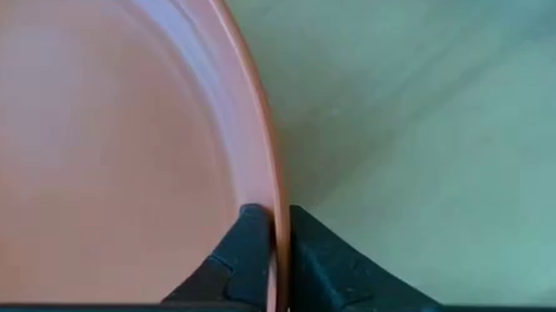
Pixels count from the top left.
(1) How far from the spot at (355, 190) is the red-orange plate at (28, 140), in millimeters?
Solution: 111 mm
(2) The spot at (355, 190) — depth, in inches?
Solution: 5.1 in
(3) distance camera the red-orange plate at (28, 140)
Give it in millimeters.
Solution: 131 mm
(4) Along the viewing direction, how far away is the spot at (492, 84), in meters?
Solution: 0.118 m
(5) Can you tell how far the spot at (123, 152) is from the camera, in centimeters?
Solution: 12.6 cm
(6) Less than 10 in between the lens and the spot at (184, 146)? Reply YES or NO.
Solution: YES
